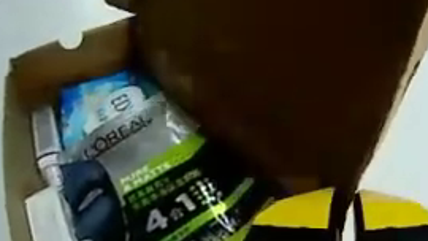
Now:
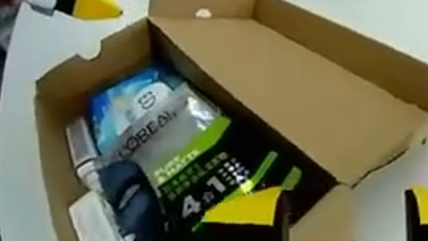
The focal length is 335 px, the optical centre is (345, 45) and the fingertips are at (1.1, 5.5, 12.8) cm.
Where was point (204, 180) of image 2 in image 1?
[173, 196]
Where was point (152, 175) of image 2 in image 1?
[118, 181]
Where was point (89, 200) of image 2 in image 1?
[47, 196]
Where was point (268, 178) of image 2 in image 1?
[242, 204]
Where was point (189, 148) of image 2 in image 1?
[160, 159]
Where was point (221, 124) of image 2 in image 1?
[195, 141]
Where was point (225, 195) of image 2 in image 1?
[195, 215]
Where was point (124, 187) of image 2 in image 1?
[86, 189]
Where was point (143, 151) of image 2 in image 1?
[111, 154]
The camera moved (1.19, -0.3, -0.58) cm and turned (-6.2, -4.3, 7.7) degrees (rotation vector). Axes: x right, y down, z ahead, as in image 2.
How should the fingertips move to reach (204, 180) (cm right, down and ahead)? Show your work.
In image 1: (173, 196)
Lens distortion: too large to triangulate
Depth by eye ≈ 18.6 cm
Right of the camera ≈ -8.9 cm
Down from the camera ≈ 8.6 cm
From the fingertips = (right, down, depth) − fingertips = (-8.9, 8.6, 18.6) − (1.1, 5.5, 12.8) = (-10.0, 3.1, 5.8) cm
Would the fingertips close on that exact spot? no
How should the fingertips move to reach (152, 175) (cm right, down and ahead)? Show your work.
In image 1: (118, 181)
Lens distortion: too large to triangulate
Depth by eye ≈ 19.4 cm
Right of the camera ≈ -13.5 cm
Down from the camera ≈ 9.1 cm
From the fingertips = (right, down, depth) − fingertips = (-13.5, 9.1, 19.4) − (1.1, 5.5, 12.8) = (-14.6, 3.6, 6.6) cm
Would the fingertips close on that exact spot? no
